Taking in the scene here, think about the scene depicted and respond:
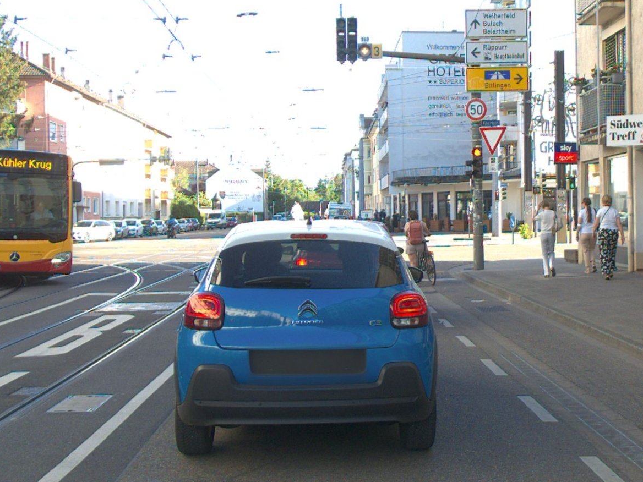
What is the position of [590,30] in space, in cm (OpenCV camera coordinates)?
(688, -514, 2211)

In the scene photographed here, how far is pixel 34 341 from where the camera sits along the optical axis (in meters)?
11.6

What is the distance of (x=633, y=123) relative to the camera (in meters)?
17.8

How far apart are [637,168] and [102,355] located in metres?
13.0

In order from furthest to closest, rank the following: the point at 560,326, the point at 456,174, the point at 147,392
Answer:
the point at 456,174, the point at 560,326, the point at 147,392

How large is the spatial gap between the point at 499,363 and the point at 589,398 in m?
1.94

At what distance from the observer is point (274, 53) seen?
23901 millimetres

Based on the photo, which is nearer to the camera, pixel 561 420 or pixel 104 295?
pixel 561 420

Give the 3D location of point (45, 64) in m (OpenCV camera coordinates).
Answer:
(-24.44, -14.98, 81.65)

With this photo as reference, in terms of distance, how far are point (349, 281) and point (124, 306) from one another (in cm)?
1087

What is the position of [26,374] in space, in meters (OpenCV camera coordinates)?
(-2.90, 1.25, 9.17)

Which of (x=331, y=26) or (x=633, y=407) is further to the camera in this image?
(x=331, y=26)

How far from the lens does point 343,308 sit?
17.9 feet

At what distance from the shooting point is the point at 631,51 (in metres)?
19.0

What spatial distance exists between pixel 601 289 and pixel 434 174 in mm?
58844

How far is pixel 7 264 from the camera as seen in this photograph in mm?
20616

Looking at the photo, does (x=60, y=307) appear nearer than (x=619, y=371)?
No

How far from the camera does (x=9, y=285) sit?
832 inches

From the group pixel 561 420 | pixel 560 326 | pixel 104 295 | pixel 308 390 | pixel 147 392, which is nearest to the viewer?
pixel 308 390

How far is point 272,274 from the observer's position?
5.58 meters

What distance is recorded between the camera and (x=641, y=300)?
44.6 feet

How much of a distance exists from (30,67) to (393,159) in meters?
29.6

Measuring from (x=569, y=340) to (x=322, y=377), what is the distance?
621 centimetres
